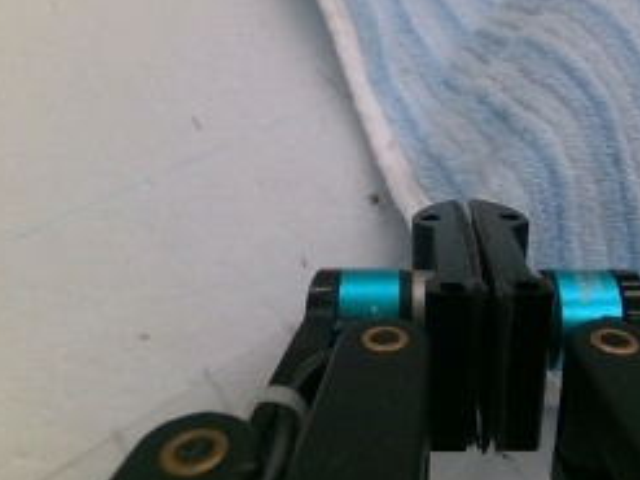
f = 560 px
- depth from camera for the spot at 156,421
[cm]
- Maybe 11.8 centimeters.
- depth from camera for the spot at 620,50
[cm]
- Maybe 12.5 centimeters.
- depth from camera for the spot at 40,444
[cm]
- Maybe 11.6 centimeters.
